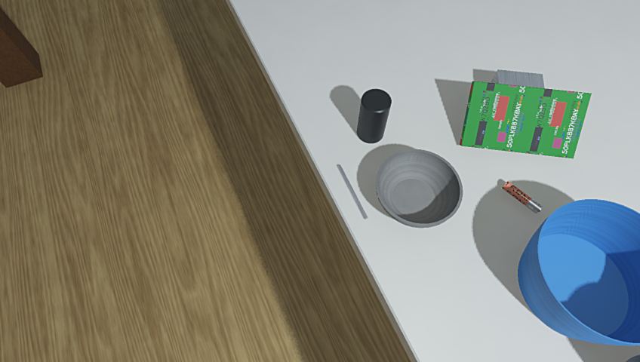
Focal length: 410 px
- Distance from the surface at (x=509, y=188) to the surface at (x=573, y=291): 0.118 m
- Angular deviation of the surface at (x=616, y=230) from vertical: 10 deg
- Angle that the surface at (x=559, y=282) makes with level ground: 0 deg
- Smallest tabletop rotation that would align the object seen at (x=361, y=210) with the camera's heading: 23 deg
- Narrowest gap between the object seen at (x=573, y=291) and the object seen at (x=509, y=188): 0.023 m
